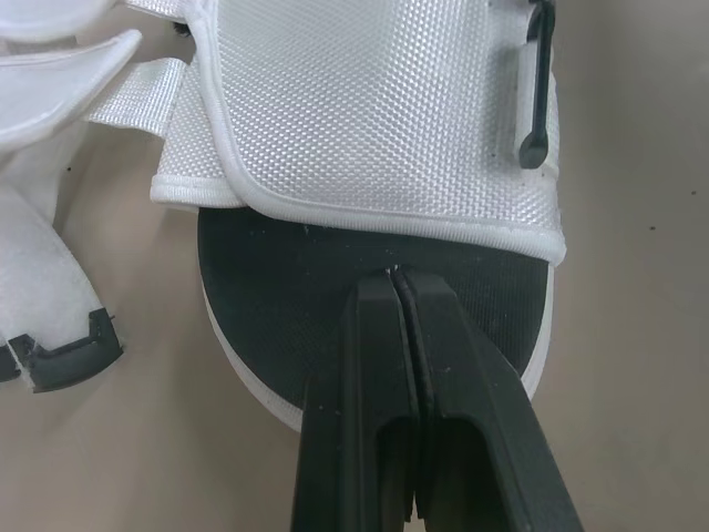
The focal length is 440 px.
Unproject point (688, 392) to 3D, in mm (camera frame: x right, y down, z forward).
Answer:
(72, 27, 93)

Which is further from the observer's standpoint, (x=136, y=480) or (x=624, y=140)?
(x=624, y=140)

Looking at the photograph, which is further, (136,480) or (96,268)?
(96,268)

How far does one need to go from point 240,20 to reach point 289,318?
0.272 ft

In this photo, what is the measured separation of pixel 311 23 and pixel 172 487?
0.120 meters

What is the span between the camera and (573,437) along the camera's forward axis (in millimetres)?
93

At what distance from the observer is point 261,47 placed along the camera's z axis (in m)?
0.111

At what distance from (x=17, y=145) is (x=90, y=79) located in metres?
0.028

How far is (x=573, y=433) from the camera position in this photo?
0.093m

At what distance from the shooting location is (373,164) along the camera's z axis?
0.093m

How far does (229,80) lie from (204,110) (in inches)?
0.44

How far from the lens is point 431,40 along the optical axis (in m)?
0.099

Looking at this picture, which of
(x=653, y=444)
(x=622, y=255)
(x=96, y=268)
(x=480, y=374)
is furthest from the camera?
(x=96, y=268)

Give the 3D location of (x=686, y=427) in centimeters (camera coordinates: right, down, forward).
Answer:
(6.9, 3.4, 9.0)

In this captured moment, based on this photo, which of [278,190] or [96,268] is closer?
[278,190]

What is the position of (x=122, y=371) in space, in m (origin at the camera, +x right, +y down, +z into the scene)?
(-0.069, 0.031, 0.126)

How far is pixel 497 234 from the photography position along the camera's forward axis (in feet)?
0.295

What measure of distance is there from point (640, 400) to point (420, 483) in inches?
2.46

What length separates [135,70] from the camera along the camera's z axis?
0.426 ft

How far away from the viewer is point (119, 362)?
128mm

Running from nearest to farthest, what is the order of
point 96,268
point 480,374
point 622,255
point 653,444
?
point 480,374 < point 653,444 < point 622,255 < point 96,268

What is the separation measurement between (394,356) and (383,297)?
1.6 cm

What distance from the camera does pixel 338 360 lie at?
6.3 centimetres
